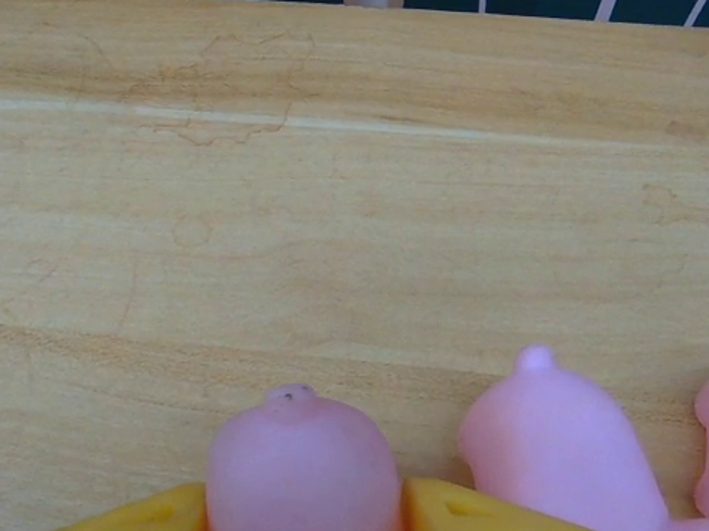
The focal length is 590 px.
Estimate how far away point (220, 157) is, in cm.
15.8
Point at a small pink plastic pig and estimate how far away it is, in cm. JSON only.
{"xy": [303, 485], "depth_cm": 7.9}
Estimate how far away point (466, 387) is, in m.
0.12
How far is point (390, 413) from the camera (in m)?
0.12
